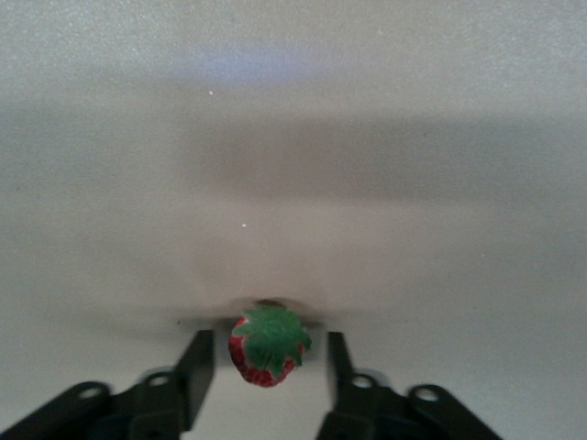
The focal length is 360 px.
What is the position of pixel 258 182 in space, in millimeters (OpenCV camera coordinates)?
(-15, -15, 138)

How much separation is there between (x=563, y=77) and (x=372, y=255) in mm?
95

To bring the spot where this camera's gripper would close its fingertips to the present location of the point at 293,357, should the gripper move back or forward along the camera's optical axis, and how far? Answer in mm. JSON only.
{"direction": "back", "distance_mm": 24}

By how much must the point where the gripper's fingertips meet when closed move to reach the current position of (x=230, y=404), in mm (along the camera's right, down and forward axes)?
(-22, 33, 14)

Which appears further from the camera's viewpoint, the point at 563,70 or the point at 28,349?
the point at 28,349

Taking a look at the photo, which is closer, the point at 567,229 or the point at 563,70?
the point at 563,70

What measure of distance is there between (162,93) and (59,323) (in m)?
0.114

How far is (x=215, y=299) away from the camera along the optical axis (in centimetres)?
15.6

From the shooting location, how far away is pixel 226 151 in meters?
0.134

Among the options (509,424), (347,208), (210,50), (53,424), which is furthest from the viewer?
(509,424)

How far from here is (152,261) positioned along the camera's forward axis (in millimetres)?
149

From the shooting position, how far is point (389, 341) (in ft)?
0.545

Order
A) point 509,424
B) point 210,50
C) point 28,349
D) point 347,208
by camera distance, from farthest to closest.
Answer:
point 509,424 > point 28,349 > point 347,208 > point 210,50

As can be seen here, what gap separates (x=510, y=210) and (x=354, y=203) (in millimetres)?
65

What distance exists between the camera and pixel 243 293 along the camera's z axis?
155mm

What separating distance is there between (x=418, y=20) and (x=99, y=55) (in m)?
0.110

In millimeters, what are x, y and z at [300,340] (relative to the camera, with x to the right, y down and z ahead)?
(2, 49, 145)

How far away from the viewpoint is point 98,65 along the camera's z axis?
12.2cm

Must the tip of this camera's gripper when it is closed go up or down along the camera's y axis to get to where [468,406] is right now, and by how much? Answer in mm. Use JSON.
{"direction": "down", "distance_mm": 36}

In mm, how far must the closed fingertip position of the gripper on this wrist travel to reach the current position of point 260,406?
38

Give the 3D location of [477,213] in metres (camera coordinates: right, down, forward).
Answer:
(0.074, -0.003, 0.145)

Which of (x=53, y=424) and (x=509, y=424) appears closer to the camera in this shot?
(x=53, y=424)

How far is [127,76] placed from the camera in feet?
0.406

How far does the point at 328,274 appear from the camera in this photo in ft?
0.501

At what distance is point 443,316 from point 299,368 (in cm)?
7.2

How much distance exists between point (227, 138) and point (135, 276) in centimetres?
7.2

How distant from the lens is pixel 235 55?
0.122 metres
